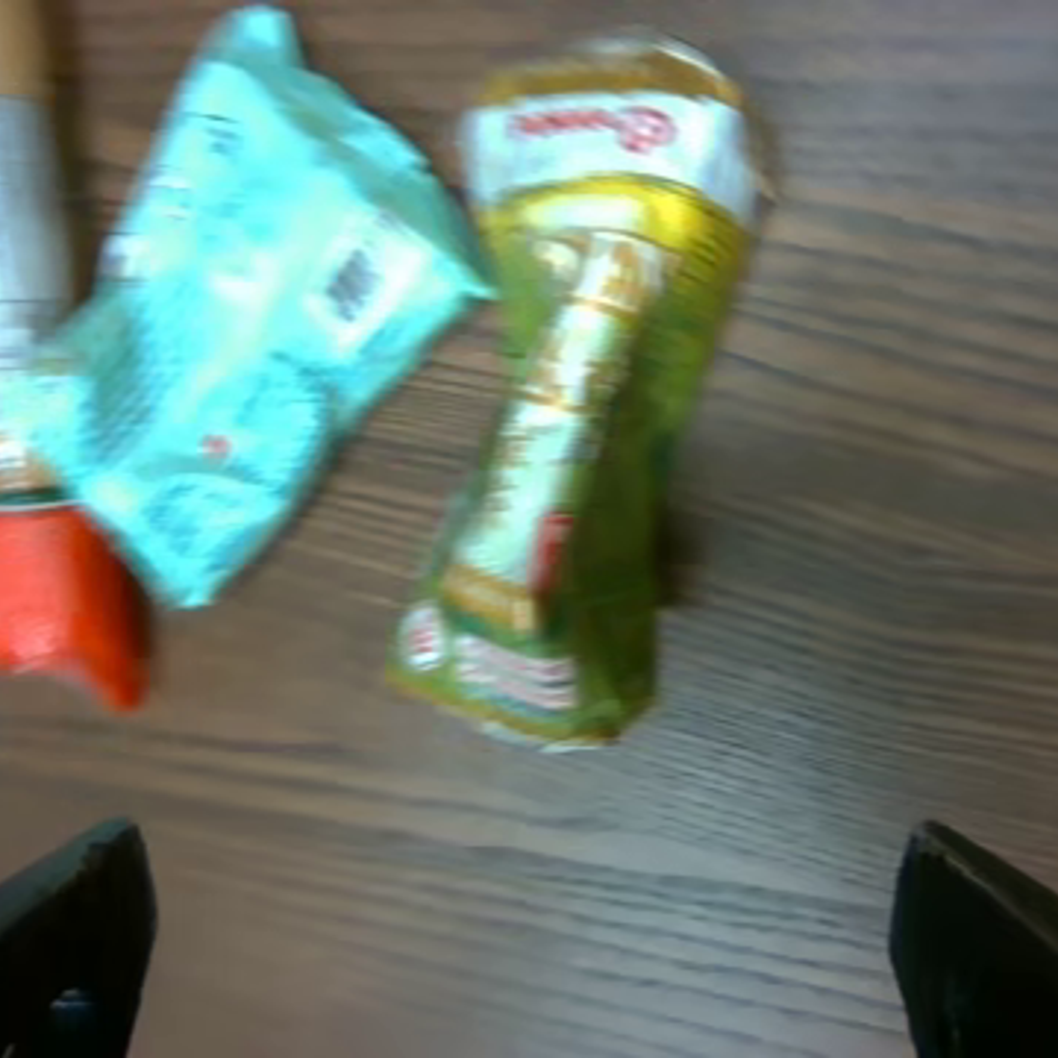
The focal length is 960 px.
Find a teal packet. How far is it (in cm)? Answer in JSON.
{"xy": [286, 260], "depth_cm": 21.5}
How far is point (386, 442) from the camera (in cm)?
24.6
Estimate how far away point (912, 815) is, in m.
0.228
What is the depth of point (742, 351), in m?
0.214
